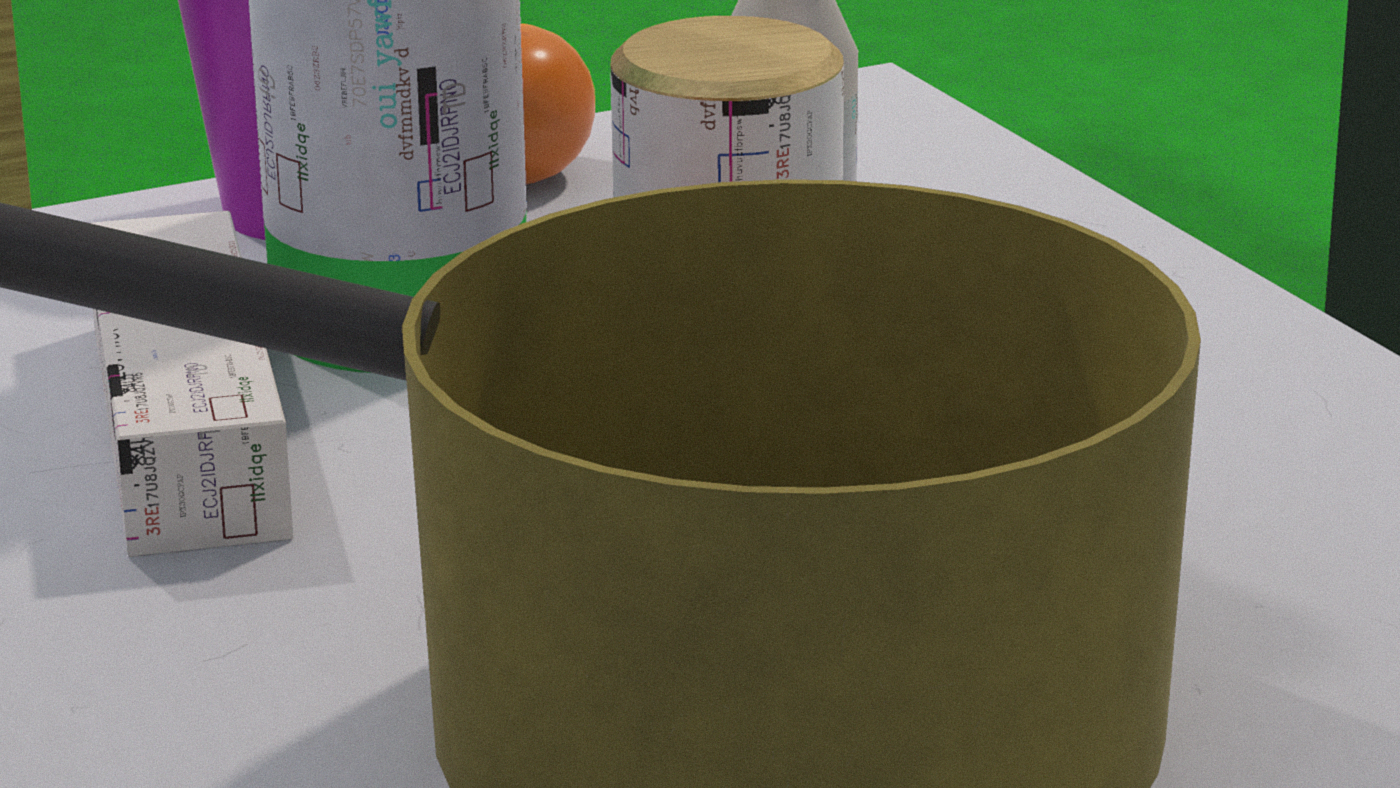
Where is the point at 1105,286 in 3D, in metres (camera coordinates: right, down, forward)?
(0.108, -0.029, 0.875)

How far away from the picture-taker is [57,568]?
955 mm

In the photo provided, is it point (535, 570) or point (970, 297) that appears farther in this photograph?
point (970, 297)

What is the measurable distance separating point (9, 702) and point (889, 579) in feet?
0.888

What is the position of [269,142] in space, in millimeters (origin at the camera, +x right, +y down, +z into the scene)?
(-140, -82, 1070)

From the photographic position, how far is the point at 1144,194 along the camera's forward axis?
3.548 metres

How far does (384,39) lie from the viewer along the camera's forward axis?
3.390 feet

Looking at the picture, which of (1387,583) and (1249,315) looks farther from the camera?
(1249,315)

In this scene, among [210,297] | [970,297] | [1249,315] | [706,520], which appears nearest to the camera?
[706,520]

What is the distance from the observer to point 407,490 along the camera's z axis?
1000 millimetres

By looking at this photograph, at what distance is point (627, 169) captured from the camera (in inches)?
40.79

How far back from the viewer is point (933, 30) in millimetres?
4074

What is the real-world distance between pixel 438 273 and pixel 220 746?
137 millimetres

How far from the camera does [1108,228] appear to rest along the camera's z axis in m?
1.194

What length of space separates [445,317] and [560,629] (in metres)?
0.119

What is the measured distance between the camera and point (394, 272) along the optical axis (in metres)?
1.066

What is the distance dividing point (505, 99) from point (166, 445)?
0.186 meters
